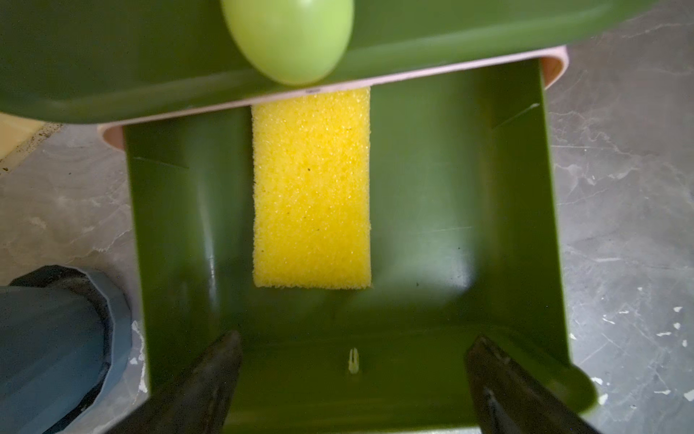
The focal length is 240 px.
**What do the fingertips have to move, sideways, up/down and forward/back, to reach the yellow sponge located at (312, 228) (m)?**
Left: 0.021 metres, up: 0.018 metres, forward: 0.055 metres

